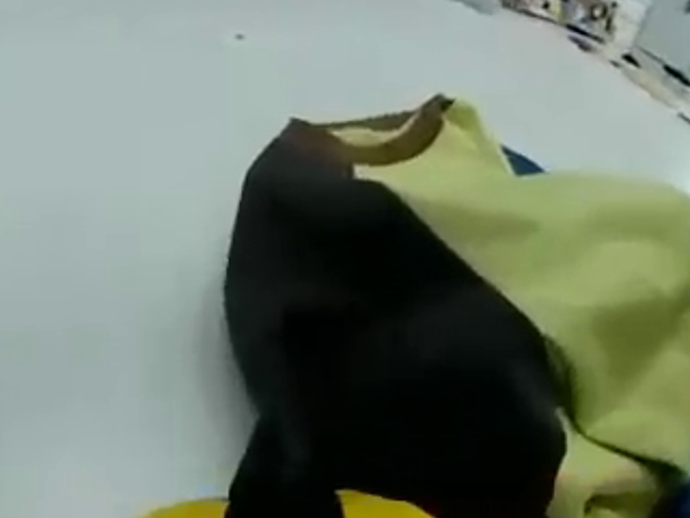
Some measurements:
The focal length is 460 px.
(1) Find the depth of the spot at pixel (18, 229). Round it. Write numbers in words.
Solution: seventeen centimetres
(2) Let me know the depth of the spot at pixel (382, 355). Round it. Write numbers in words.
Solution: eleven centimetres
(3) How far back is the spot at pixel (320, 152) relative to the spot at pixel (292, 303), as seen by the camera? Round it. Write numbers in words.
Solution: eleven centimetres
